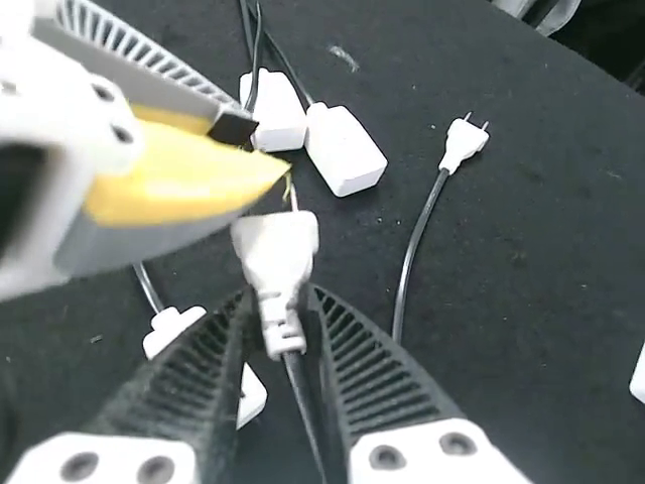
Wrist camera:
Estimate the camera's range to the point at (80, 420). (in mm) -> about 178 millimetres
Which one is farther, camera-wise: the point at (235, 24) or the point at (140, 403)? -> the point at (235, 24)
Which is nearest the camera out of the point at (15, 410) and the point at (461, 315)? -> the point at (15, 410)
Estimate the camera's range to the point at (58, 110). (in mm) -> about 68 millimetres
Let me know whether the point at (77, 309) is farther from the camera than 400 millimetres. (yes/no) -> no
Distance between the point at (15, 410) and the point at (461, 315) please
(in mm) -> about 197 millimetres
What is the Euclidean distance between the point at (58, 110) and the point at (140, 403)? (in mm) -> about 51 millimetres
